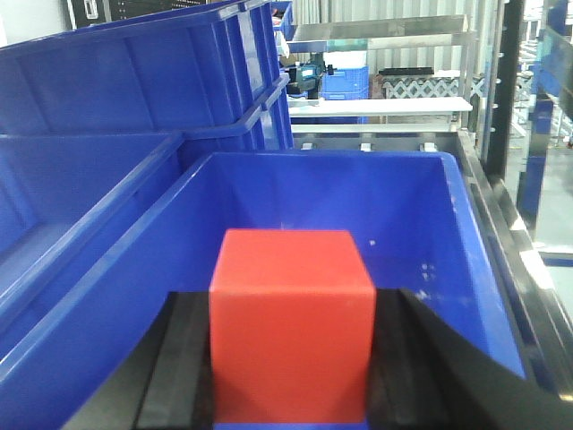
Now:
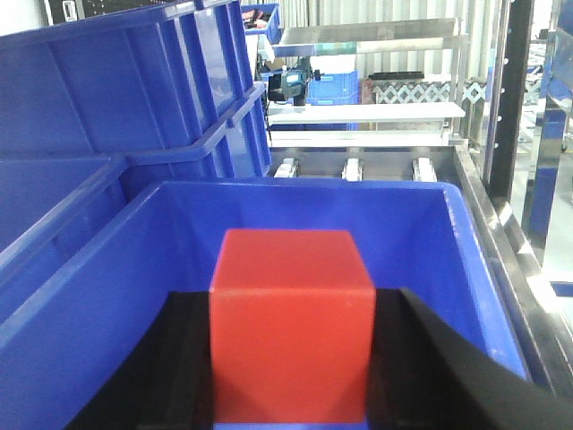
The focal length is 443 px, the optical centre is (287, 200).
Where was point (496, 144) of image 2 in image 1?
[493, 128]
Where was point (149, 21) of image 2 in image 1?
[206, 21]
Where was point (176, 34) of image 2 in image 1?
[226, 32]
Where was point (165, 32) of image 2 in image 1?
[217, 30]
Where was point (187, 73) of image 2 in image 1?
[233, 64]
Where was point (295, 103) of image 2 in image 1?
[310, 96]
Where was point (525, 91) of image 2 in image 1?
[519, 86]
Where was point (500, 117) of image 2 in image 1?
[496, 105]
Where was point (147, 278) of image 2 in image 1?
[202, 228]
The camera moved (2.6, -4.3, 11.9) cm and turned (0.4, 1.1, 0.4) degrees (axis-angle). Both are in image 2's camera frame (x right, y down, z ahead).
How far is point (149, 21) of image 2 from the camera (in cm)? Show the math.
Match in image 1: (206, 21)
Lens distortion: small
Corrected for the turn = (206, 21) rotated by (-0.4, -1.1, -0.4) degrees = (196, 25)
Shift in x = 196 - 149 = 47 px
Pixels from centre = 196 - 287 = -91 px
Depth = (focal length · move right - pixels from centre · move ahead) / shift = (443 · 2.6 - (-91) · 11.9) / 47 = (1151.8 - (-1082.9)) / 47 = 2234.7 / 47 = 47.5 cm
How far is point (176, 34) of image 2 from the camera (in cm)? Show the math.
Match in image 1: (226, 32)
Lens distortion: small
Corrected for the turn = (226, 32) rotated by (-0.4, -1.1, -0.4) degrees = (216, 36)
Shift in x = 216 - 176 = 40 px
Pixels from centre = 216 - 287 = -71 px
Depth = (focal length · move right - pixels from centre · move ahead) / shift = (443 · 2.6 - (-71) · 11.9) / 40 = (1151.8 - (-844.9)) / 40 = 1996.7 / 40 = 49.9 cm
